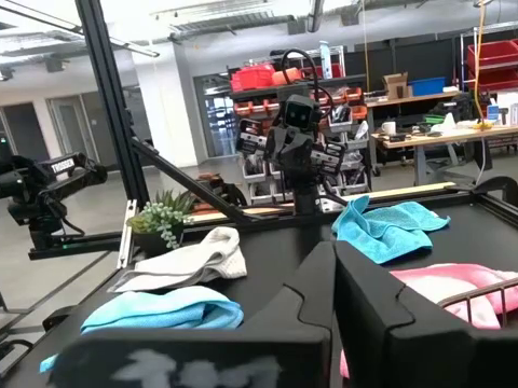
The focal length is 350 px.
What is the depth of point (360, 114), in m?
2.415
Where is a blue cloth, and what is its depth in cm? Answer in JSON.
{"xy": [385, 232], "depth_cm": 62.2}
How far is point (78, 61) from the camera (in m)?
4.886
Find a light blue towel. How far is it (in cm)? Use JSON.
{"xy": [193, 307], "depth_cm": 40.6}
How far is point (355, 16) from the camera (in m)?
4.991
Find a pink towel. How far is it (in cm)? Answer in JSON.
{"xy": [442, 280], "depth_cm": 41.2}
